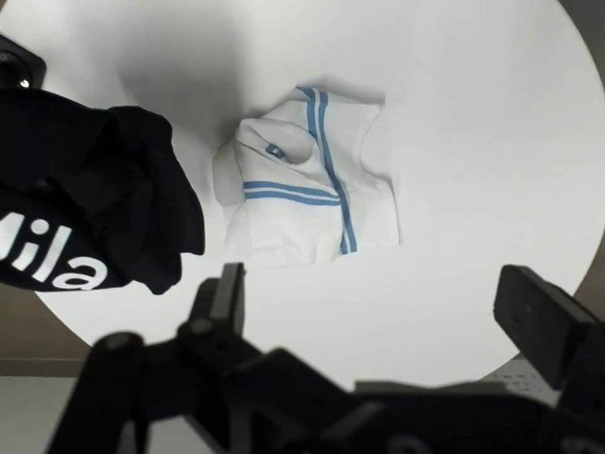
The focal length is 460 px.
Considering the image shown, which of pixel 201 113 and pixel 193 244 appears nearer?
pixel 193 244

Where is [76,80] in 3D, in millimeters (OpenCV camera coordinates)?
(-290, -188, 582)

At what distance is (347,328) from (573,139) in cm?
43.7

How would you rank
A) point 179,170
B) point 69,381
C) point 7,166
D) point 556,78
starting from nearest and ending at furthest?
point 7,166
point 179,170
point 556,78
point 69,381

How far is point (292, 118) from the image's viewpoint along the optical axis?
0.560 metres

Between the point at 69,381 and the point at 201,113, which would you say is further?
the point at 69,381

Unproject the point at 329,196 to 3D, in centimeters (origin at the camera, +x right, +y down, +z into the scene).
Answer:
(3.4, -3.9, 59.1)

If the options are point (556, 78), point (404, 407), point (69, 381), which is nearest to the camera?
point (404, 407)

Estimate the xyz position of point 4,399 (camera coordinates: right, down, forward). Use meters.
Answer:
(-1.333, 0.772, 2.015)

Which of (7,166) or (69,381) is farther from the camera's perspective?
(69,381)

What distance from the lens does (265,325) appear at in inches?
31.77

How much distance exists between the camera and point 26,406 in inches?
78.10

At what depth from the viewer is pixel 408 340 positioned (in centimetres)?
80.7

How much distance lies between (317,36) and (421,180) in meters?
0.233

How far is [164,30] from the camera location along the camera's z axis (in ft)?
1.772

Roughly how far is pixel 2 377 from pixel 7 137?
2289 mm

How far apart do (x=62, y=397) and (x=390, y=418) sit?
2331mm

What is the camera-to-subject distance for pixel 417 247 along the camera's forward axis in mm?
694

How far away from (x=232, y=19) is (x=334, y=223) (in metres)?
0.282

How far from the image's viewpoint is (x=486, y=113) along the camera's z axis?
1.887ft

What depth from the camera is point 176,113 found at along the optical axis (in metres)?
0.599

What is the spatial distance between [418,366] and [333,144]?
468 millimetres

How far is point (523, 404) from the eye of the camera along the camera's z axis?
96 millimetres
